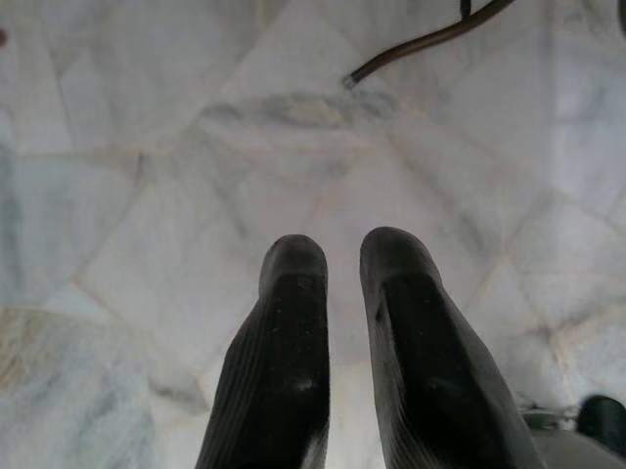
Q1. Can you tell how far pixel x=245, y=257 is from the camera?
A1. Approximately 746 mm.

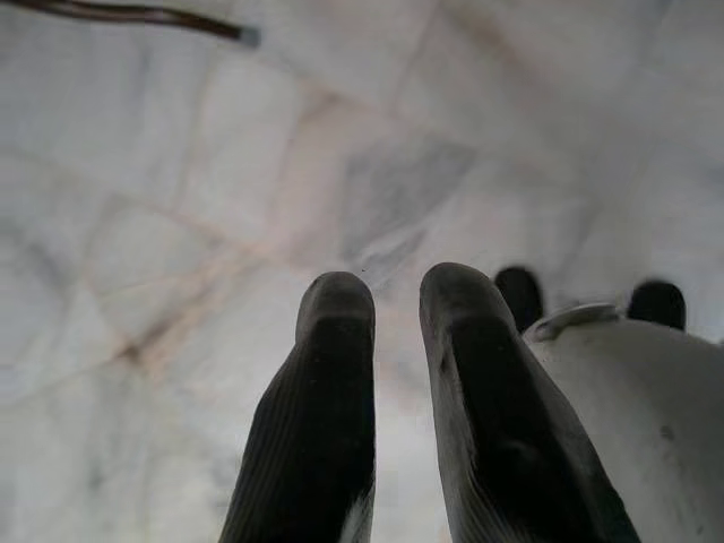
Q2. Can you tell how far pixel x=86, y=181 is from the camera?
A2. Approximately 806 mm.

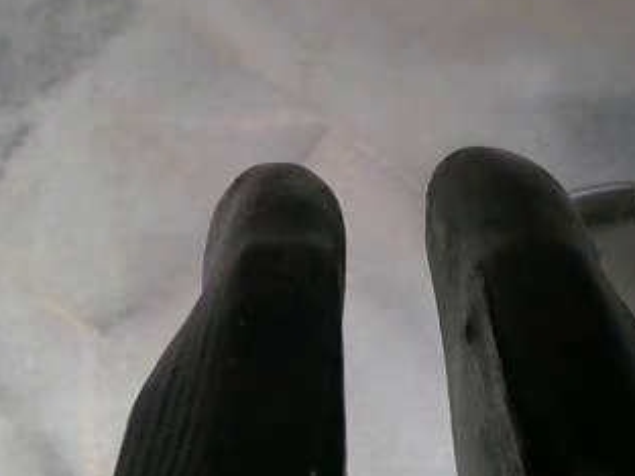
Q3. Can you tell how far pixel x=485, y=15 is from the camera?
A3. Approximately 624 mm.

